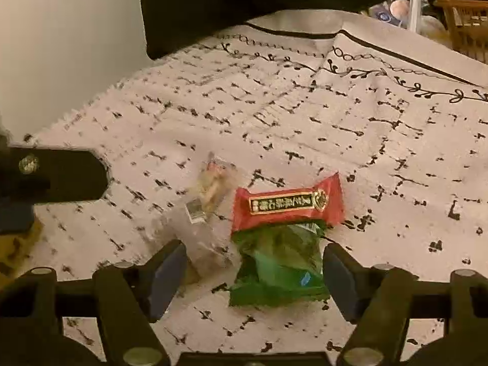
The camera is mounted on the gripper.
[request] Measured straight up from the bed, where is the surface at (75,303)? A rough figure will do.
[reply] about 11 centimeters
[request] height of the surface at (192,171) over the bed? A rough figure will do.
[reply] about 0 centimeters
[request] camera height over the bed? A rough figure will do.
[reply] about 18 centimeters
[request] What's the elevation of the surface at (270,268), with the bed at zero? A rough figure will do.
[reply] about 2 centimeters
